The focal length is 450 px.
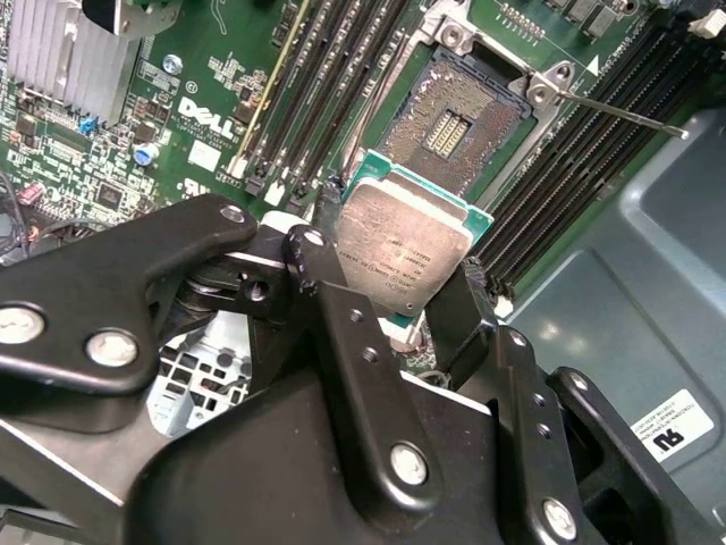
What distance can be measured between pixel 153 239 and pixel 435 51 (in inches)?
5.90

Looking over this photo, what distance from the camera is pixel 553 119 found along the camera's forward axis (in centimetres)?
20.3

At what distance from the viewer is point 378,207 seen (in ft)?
0.438

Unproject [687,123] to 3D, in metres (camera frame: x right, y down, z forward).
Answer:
(0.150, -0.068, 0.204)

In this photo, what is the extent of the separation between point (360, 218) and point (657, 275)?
0.133m

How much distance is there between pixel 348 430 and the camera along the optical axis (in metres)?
0.067

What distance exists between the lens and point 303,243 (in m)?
0.111

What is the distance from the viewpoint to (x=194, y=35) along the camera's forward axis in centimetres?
18.9

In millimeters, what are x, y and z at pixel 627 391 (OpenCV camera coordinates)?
(104, 47, 173)

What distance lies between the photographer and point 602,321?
19.9 centimetres

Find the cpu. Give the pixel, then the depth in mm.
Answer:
[403,243], 138 mm

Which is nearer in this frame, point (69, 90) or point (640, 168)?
point (69, 90)

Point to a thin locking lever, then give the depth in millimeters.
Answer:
(624, 115), 155 millimeters

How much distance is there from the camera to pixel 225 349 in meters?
0.302

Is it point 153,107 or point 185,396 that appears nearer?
point 153,107

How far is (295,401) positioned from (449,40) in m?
0.166

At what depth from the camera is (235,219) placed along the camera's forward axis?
105 millimetres

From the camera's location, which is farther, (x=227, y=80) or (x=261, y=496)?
(x=227, y=80)

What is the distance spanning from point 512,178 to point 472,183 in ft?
0.067
